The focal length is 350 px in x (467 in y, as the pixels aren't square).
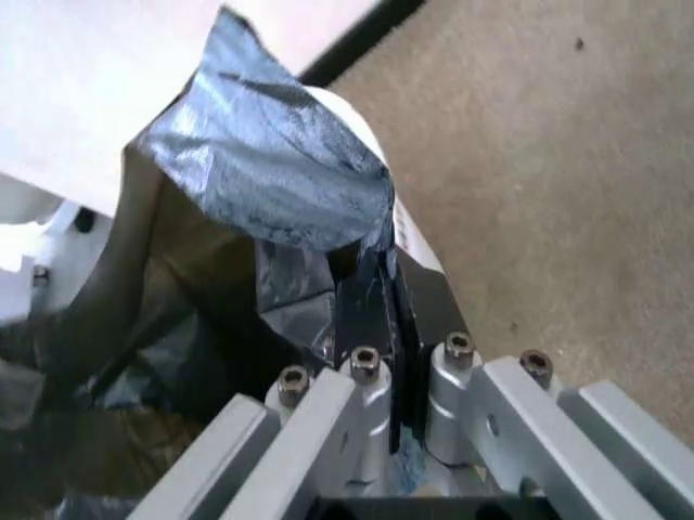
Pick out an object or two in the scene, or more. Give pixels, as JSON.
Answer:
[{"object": "garbage bag", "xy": [271, 163]}, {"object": "trash bin", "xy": [418, 244]}]

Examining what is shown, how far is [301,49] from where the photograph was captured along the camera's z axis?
0.627 m

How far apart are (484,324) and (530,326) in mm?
55

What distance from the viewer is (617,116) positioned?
43.0 cm

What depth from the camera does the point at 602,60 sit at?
1.475 feet

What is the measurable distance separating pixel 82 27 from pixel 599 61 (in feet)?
2.380

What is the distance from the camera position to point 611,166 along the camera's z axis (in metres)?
0.424

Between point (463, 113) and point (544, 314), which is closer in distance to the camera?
point (544, 314)

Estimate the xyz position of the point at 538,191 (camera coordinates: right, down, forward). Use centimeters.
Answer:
(26.0, -7.0, 46.2)

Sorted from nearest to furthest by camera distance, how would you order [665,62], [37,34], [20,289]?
[665,62]
[37,34]
[20,289]

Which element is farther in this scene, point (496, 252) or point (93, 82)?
point (93, 82)

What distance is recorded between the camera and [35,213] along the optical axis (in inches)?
41.92

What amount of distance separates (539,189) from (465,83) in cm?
17.6

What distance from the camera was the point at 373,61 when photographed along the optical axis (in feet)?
2.170

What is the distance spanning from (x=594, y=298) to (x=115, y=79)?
2.459 feet

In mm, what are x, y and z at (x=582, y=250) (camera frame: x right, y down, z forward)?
(291, -10, 421)

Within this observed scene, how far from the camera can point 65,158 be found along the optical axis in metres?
0.689

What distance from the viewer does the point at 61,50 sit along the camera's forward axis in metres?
0.540
